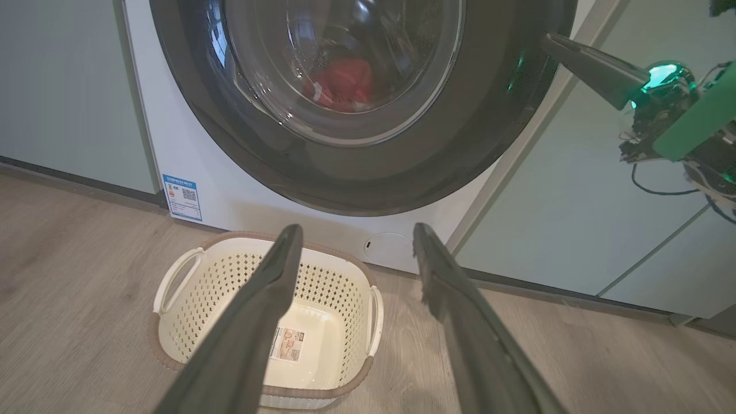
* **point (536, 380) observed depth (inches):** 2.1
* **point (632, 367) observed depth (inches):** 26.5
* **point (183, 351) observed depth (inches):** 17.0
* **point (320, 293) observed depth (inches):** 22.4
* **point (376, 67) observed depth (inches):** 16.4
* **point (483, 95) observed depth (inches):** 14.6
